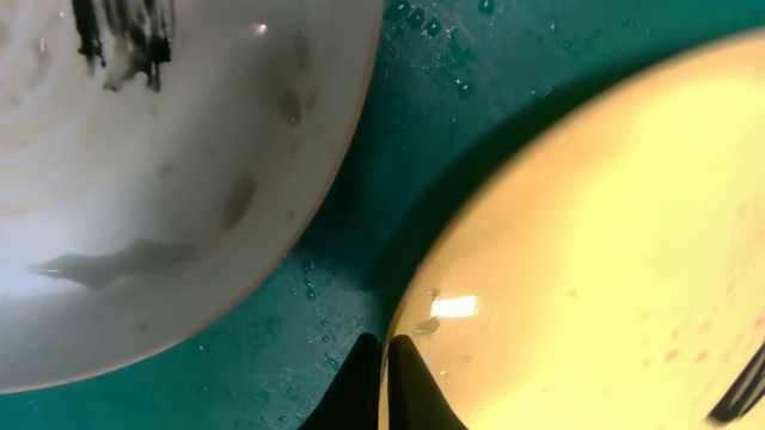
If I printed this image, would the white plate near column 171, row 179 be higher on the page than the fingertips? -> Yes
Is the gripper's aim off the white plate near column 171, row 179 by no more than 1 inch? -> No
